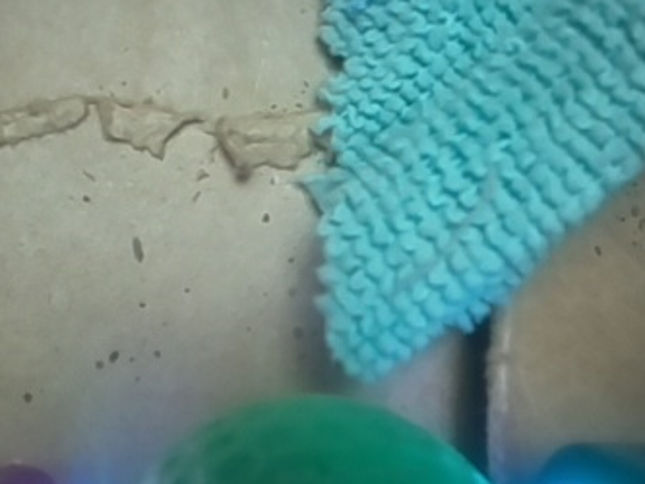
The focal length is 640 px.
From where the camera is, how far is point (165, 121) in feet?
0.242

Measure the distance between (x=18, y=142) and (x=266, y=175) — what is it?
0.093 feet

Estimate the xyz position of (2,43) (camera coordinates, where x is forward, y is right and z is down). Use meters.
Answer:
(0.071, -0.036, -0.023)

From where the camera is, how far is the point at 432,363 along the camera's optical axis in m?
0.075

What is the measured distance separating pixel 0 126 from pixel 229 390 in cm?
4.0

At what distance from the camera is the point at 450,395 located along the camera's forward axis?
0.248 ft

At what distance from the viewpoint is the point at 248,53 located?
7.6 centimetres

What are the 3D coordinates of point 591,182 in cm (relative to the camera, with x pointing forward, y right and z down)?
(5.7, 2.4, -0.5)

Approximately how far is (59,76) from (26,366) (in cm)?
3.3

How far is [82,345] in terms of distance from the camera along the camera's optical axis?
69mm

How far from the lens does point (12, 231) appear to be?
0.069m

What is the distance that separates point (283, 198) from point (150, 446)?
3.2 centimetres

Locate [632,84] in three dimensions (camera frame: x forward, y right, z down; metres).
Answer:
(0.057, 0.027, -0.014)

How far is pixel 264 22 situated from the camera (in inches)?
3.03

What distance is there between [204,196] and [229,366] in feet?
0.066

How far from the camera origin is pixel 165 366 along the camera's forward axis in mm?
71

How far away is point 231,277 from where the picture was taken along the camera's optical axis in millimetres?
74
